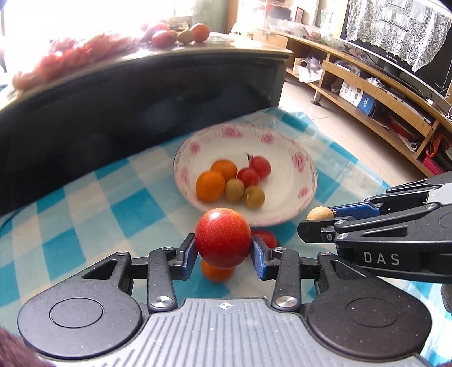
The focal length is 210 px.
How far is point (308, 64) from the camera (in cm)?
114.8
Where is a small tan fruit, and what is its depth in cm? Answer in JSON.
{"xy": [317, 213], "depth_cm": 16.3}
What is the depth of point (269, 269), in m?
0.098
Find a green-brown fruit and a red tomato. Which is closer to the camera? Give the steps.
Green-brown fruit: at (253, 196), depth ≈ 23.7 cm
Red tomato: at (223, 240), depth ≈ 12.7 cm
Depths: 12.7 < 23.7
Answer: red tomato
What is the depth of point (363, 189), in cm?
28.6
